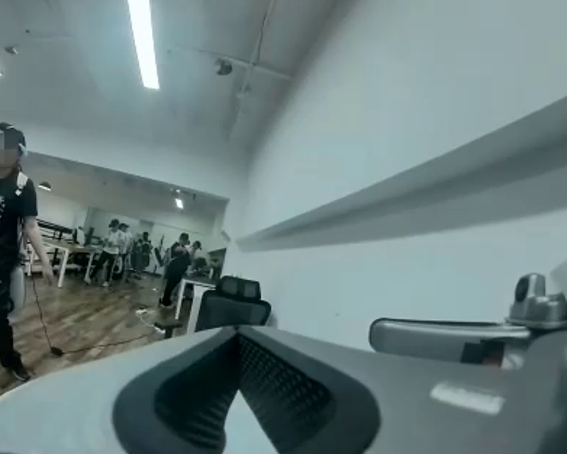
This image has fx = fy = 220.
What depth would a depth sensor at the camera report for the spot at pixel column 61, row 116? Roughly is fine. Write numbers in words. Two hundred twenty-one centimetres
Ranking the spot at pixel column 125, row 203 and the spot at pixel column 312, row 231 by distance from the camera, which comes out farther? The spot at pixel column 125, row 203
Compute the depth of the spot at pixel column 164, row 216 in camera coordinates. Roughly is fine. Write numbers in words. Four hundred thirty-one centimetres
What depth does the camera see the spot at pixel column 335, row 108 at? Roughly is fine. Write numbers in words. One hundred seventeen centimetres
